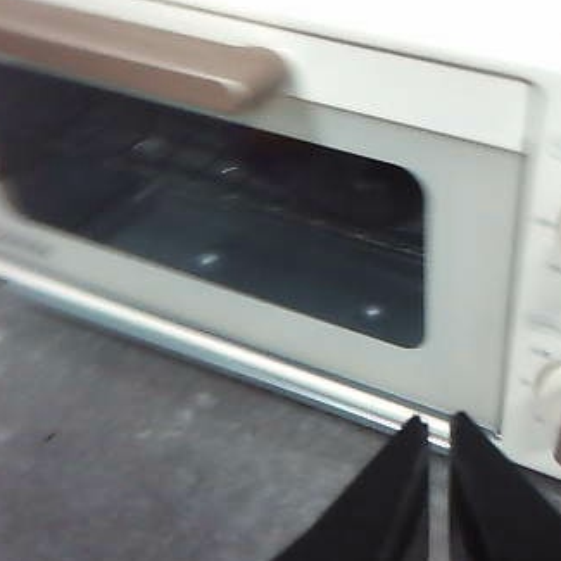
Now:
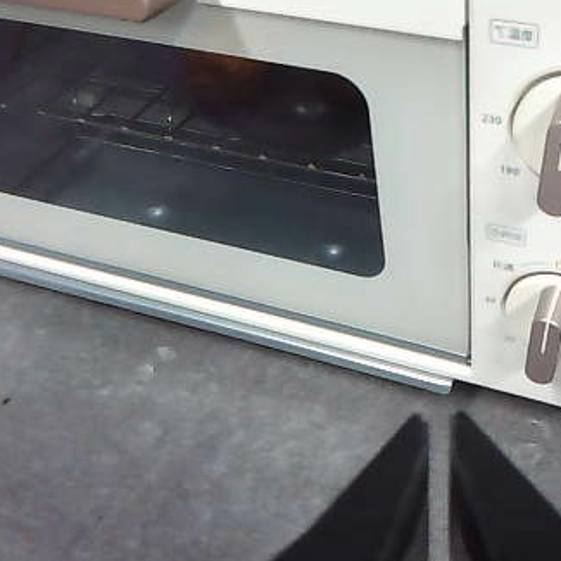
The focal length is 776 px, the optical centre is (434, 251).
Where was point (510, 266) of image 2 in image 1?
[547, 354]
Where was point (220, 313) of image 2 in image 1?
[259, 366]
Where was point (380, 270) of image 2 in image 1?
[420, 342]
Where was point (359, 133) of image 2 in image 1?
[412, 211]
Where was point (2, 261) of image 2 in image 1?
[56, 299]
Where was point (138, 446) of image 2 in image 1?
[174, 492]
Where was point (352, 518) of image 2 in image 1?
on the gripper
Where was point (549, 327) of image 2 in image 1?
out of view
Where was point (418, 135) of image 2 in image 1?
[471, 228]
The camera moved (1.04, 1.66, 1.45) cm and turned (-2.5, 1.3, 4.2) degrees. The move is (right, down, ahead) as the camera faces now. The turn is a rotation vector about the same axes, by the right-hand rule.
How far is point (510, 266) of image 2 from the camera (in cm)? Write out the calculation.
Match in image 1: (547, 354)
Lens distortion: small
Without the rotation = (547, 354) rotated by (2.5, -1.3, -4.2) degrees = (535, 312)
Disparity in y = 312 - 266 = 46 px
Pixels from centre = 312 - 251 = 61 px
Depth = (focal length * move down - pixels from centre * move ahead) / disparity = (776 * 1.66 - 61 * 1.45) / 46 = (1288.16 - 88.45) / 46 = 1199.71 / 46 = 26.1 cm
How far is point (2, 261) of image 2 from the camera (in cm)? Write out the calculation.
Match in image 1: (56, 299)
Lens distortion: small
Without the rotation = (56, 299) rotated by (2.5, -1.3, -4.2) degrees = (38, 294)
Disparity in x = 38 - 2 = 36 px
Pixels from centre = 38 - 434 = -396 px
Depth = (focal length * move right - pixels from centre * move ahead) / disparity = (776 * 1.04 - (-396) * 1.45) / 36 = (807.04 - (-574.2)) / 36 = 1381.24 / 36 = 38.4 cm
